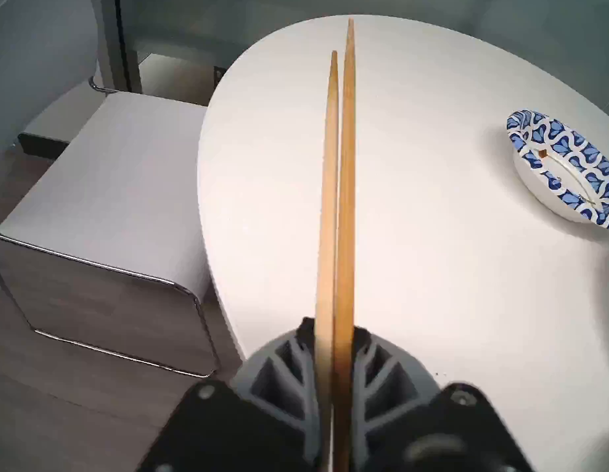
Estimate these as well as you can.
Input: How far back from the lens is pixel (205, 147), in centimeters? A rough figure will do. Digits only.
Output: 27
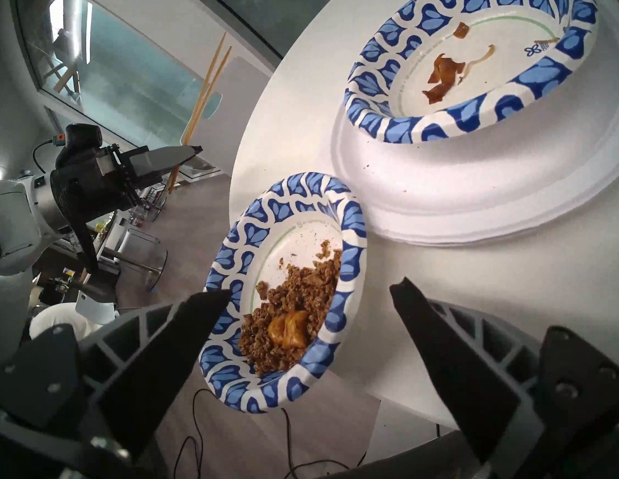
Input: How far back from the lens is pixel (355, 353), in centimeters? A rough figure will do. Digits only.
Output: 17
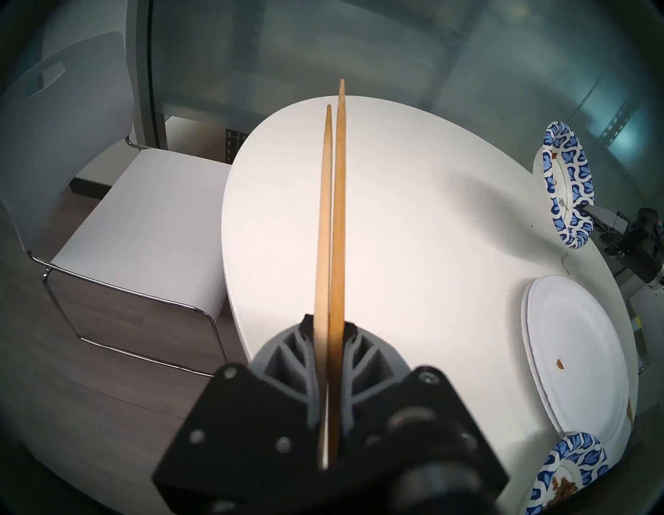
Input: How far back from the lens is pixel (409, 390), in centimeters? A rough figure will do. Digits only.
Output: 7
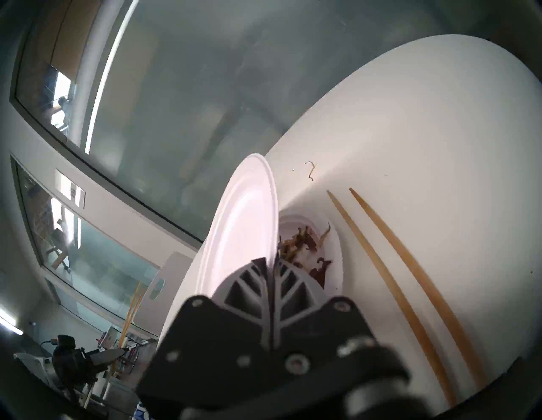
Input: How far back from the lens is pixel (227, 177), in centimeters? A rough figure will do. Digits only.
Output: 106
